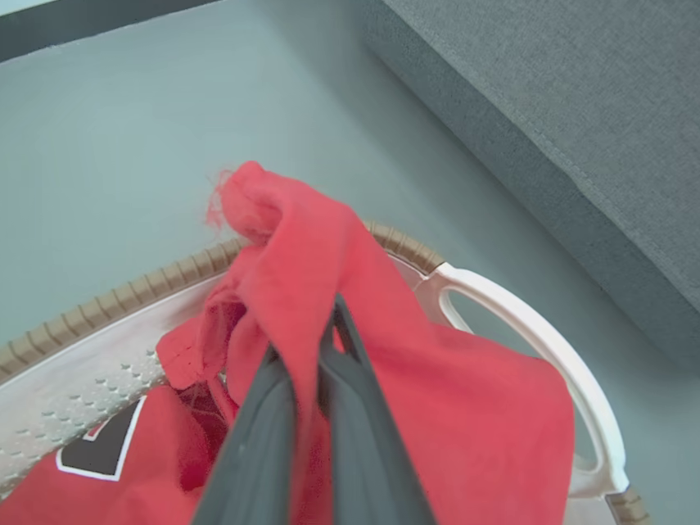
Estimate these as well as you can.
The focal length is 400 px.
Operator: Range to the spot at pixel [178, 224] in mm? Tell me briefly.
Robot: The spot at pixel [178, 224] sits about 335 mm away.
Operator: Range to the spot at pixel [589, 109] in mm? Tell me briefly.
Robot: The spot at pixel [589, 109] sits about 264 mm away.
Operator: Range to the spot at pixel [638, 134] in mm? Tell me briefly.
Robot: The spot at pixel [638, 134] sits about 249 mm away.
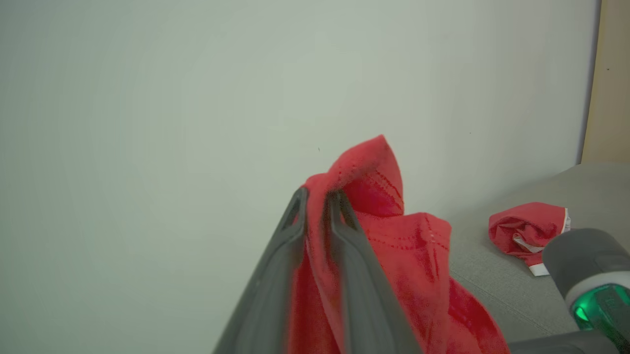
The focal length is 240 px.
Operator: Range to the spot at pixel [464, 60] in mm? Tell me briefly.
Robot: The spot at pixel [464, 60] sits about 711 mm away.
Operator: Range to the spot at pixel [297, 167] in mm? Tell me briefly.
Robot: The spot at pixel [297, 167] sits about 588 mm away.
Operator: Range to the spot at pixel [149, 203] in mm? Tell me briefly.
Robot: The spot at pixel [149, 203] sits about 479 mm away.
